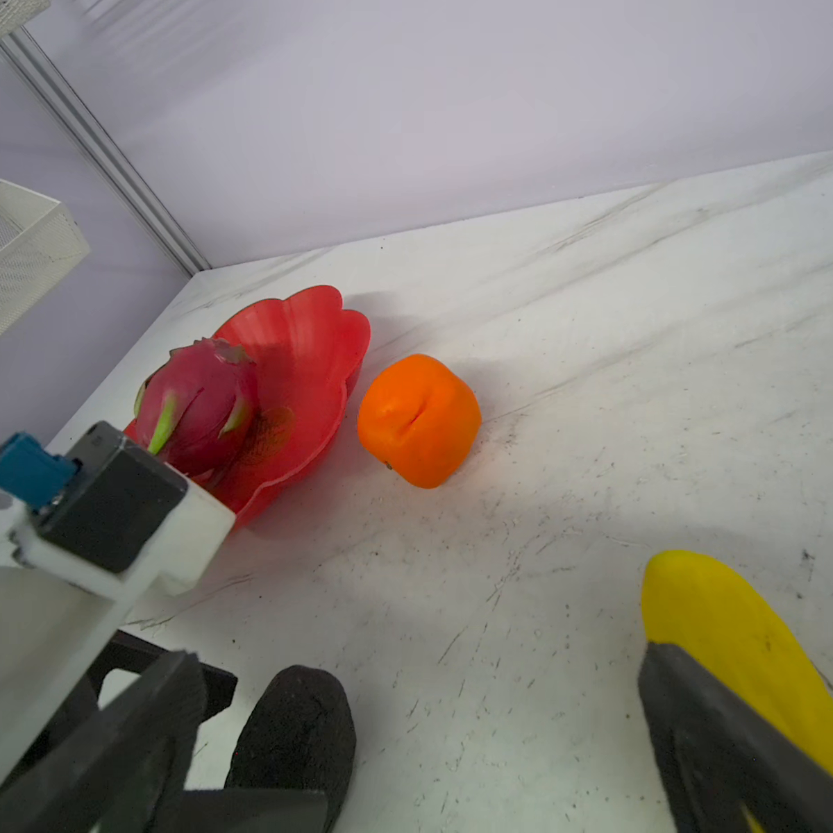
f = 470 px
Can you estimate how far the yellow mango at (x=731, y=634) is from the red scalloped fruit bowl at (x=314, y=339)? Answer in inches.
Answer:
14.7
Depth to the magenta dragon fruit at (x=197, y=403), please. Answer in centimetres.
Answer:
36.4
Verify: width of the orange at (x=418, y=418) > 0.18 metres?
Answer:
nope
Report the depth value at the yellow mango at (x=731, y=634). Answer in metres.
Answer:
0.155
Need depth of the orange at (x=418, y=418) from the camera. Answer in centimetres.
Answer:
26.7
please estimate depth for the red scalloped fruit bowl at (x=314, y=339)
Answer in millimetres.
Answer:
442
